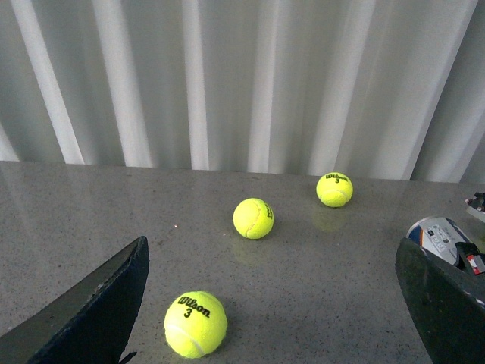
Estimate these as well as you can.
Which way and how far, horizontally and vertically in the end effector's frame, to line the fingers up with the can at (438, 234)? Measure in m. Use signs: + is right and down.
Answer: [+0.245, +0.178]
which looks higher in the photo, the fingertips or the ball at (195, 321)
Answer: the fingertips
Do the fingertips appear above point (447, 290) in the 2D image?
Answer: yes
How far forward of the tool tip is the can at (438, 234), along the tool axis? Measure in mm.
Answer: 226
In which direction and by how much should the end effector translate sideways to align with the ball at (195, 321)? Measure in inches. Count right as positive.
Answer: -2.2
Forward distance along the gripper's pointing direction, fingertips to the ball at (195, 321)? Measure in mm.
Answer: 119
